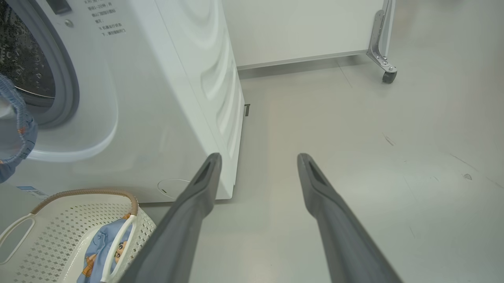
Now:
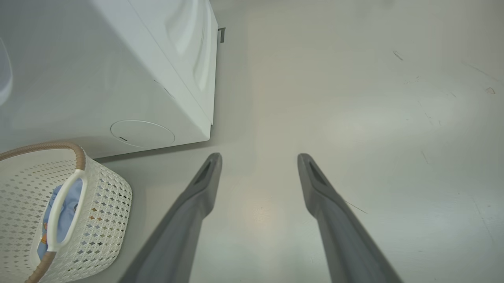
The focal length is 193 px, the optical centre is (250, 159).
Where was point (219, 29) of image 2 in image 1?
[245, 104]
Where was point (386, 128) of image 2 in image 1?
[379, 203]
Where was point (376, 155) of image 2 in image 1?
[371, 225]
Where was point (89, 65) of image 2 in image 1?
[164, 144]
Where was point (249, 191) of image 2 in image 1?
[261, 247]
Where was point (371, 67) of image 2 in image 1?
[367, 149]
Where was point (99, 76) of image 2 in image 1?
[168, 151]
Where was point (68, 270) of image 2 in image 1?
out of view
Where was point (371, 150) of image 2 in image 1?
[367, 221]
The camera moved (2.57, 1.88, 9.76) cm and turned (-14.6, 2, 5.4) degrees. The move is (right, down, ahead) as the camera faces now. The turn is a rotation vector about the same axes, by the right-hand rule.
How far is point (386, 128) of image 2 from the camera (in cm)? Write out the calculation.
In image 1: (379, 203)
Lens distortion: small
Corrected for the turn = (379, 203) rotated by (14.6, -2, -5.4) degrees = (369, 141)
Disparity in x = 369 − 386 = -17 px
Pixels from centre = 369 − 250 = 119 px
Depth = (focal length × move right − pixels from centre × move ahead) / disparity = (193 × 2.57 − 119 × 9.76) / (-17) = (496.01 − 1161.44) / (-17) = -665.43 / (-17) = 39.1 cm
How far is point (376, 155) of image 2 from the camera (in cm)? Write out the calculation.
In image 1: (371, 225)
Lens distortion: small
Corrected for the turn = (371, 225) rotated by (14.6, -2, -5.4) degrees = (360, 162)
Disparity in x = 360 − 376 = -16 px
Pixels from centre = 360 − 250 = 110 px
Depth = (focal length × move right − pixels from centre × move ahead) / disparity = (193 × 2.57 − 110 × 9.76) / (-16) = (496.01 − 1073.6) / (-16) = -577.59 / (-16) = 36.1 cm
